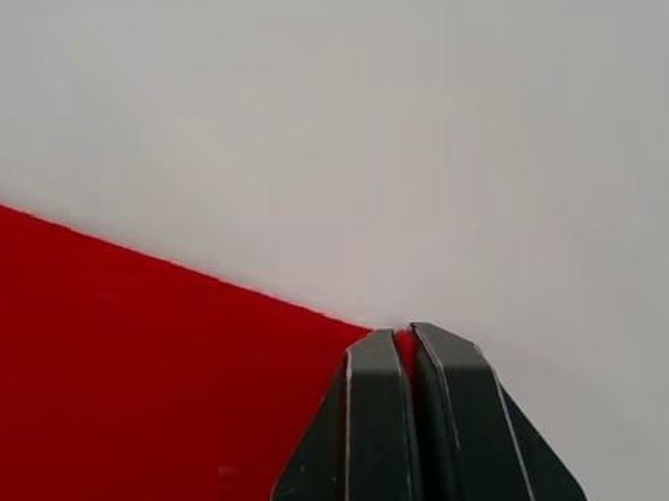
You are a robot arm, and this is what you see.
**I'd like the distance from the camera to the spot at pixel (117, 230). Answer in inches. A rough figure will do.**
The camera is 4in from the spot at pixel (117, 230).

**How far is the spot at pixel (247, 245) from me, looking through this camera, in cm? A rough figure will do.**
It's about 11cm away.

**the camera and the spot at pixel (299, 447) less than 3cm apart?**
No

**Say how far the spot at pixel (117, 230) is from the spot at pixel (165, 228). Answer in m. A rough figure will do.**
About 0.01m apart.

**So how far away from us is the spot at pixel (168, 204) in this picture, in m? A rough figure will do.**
About 0.11m from the camera.

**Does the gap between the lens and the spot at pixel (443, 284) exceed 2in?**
Yes

